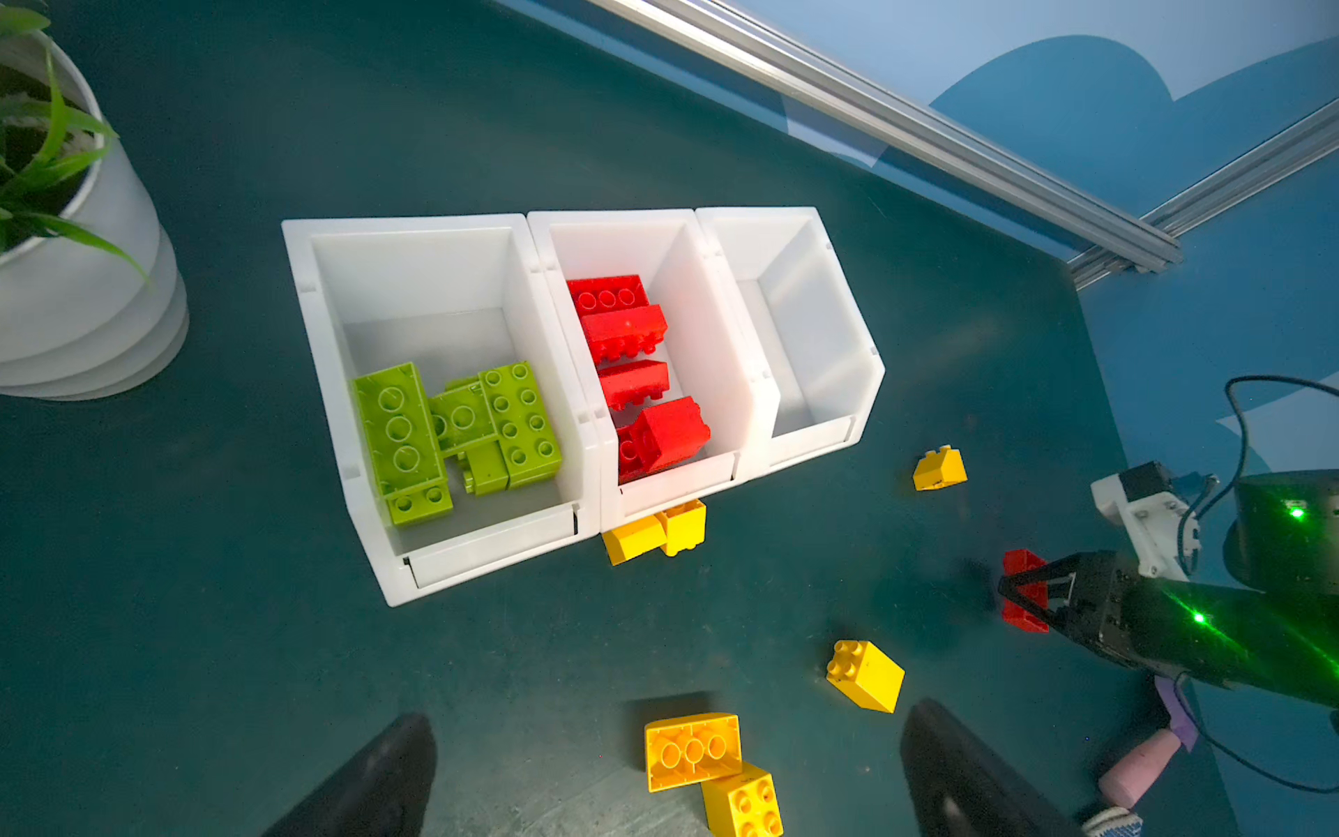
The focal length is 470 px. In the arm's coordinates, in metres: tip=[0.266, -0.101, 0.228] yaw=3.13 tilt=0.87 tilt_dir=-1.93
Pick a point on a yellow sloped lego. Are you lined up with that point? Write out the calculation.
Yellow sloped lego: at (694, 754)
Going straight down, the gripper lands at: (518, 667)
Error right in the image ≈ 0.109 m
Error up in the image ≈ -0.049 m
Image right, in the arm's axes = (cos(yaw), sin(yaw)) = (cos(3.13), sin(3.13)) = (-1.000, 0.012)
Image up, in the arm's axes = (-sin(yaw), cos(yaw)) = (-0.012, -1.000)
Move = error right × image right + error up × image up = 0.109 × (-1.000, 0.012) + (-0.049) × (-0.012, -1.000) = (-0.108, 0.050) m
Goal = tip + move = (0.266, -0.101) + (-0.108, 0.050) = (0.158, -0.051) m
Length of the move = √((-0.108)² + 0.050²) = 0.119 m
Lined up (within 0.02 m)? 0.119 ≥ 0.02, so no
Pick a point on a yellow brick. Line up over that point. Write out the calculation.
Yellow brick: at (867, 675)
Going straight down, the gripper lands at: (518, 667)
Error right in the image ≈ 0.242 m
Error up in the image ≈ -0.011 m
Image right, in the arm's axes = (cos(yaw), sin(yaw)) = (cos(3.13), sin(3.13)) = (-1.000, 0.012)
Image up, in the arm's axes = (-sin(yaw), cos(yaw)) = (-0.012, -1.000)
Move = error right × image right + error up × image up = 0.242 × (-1.000, 0.012) + (-0.011) × (-0.012, -1.000) = (-0.242, 0.014) m
Goal = tip + move = (0.266, -0.101) + (-0.242, 0.014) = (0.024, -0.087) m
Length of the move = √((-0.242)² + 0.014²) = 0.242 m
Lined up before the move (within 0.02 m)? 0.242 ≥ 0.02, so no
